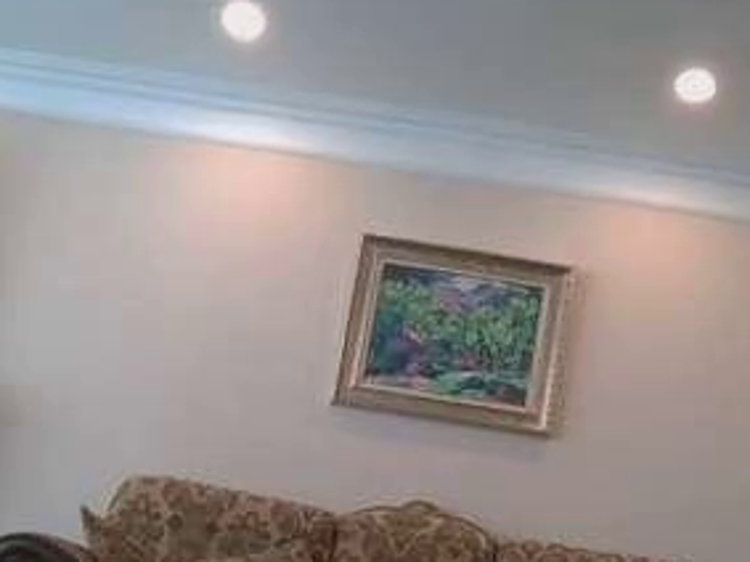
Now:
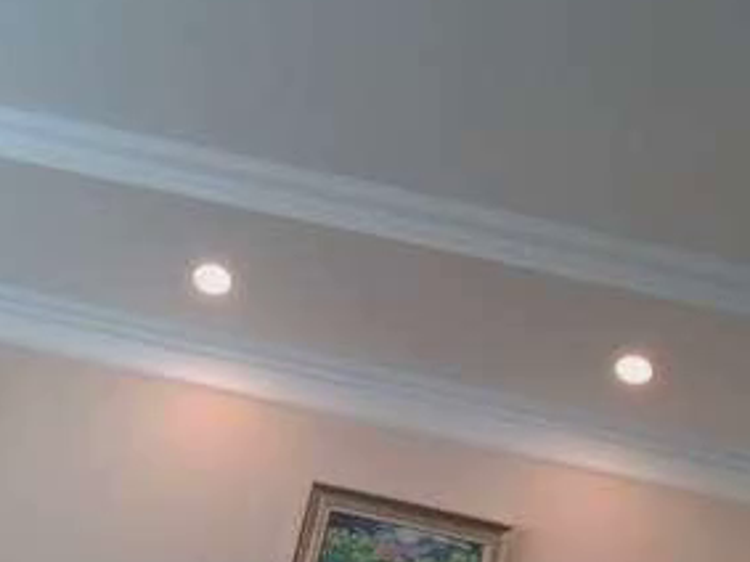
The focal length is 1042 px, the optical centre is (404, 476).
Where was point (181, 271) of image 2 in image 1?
[208, 13]
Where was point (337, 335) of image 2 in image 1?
[379, 75]
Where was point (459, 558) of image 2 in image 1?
[519, 303]
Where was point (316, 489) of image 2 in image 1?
[368, 241]
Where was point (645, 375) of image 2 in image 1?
[707, 90]
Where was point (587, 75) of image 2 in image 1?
out of view
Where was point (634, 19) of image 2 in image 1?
out of view
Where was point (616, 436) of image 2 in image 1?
[676, 167]
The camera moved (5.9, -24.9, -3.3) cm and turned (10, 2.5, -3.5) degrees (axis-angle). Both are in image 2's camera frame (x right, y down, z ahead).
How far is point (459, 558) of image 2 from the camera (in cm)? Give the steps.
Same point in image 1: (519, 303)
Lens distortion: small
With the camera's turn undone = (519, 303) rotated by (-10, -2.5, 3.5) degrees = (477, 492)
Parallax in y = 492 − 558 = -66 px
Pixels from centre = 492 − 476 = 16 px
Depth = (focal length × move down − pixels from centre × move ahead) / parallax = (1042 × (-24.9) − 16 × (-3.3)) / (-66) = (-25945.8 − (-52.8)) / (-66) = -25893 / (-66) = 392.3 cm
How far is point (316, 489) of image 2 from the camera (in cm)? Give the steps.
Same point in image 1: (368, 241)
Lens distortion: small
With the camera's turn undone = (368, 241) rotated by (-10, -2.5, 3.5) degrees = (332, 423)
Parallax in y = 423 − 489 = -66 px
Pixels from centre = 423 − 476 = -53 px
Depth = (focal length × move down − pixels from centre × move ahead) / parallax = (1042 × (-24.9) − (-53) × (-3.3)) / (-66) = (-25945.8 − 174.9) / (-66) = -26120.7 / (-66) = 395.8 cm
